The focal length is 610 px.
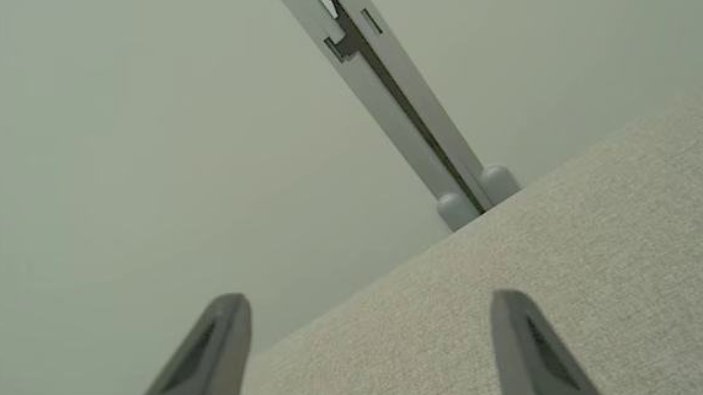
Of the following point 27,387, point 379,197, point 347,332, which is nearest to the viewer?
point 347,332

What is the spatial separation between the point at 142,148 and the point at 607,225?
25.89 inches

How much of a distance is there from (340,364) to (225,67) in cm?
49.1

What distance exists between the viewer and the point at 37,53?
2.618 feet

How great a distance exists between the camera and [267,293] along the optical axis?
926mm

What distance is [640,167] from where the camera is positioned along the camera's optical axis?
0.382m

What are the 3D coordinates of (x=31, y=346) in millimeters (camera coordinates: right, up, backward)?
(-533, -249, -988)

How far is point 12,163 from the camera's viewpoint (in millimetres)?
859

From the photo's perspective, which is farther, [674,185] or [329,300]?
[329,300]

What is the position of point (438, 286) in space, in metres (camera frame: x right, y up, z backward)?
(0.062, -0.063, -0.423)

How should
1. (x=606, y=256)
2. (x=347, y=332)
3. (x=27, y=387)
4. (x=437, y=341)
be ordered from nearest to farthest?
(x=606, y=256), (x=437, y=341), (x=347, y=332), (x=27, y=387)

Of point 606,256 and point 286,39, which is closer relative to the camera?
point 606,256

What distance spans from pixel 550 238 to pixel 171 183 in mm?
611

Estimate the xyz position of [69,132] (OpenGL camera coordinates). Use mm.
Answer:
(-382, 87, -837)

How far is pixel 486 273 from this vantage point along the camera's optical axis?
0.395 metres

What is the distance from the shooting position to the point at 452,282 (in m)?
0.416

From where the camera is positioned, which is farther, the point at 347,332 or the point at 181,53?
the point at 181,53

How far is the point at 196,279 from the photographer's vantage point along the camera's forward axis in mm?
922

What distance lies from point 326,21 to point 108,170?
36.6 centimetres

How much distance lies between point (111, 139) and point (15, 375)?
495 mm

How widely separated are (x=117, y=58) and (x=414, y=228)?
454 millimetres

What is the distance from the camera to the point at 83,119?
32.64 inches

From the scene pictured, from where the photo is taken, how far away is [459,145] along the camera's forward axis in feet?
2.683
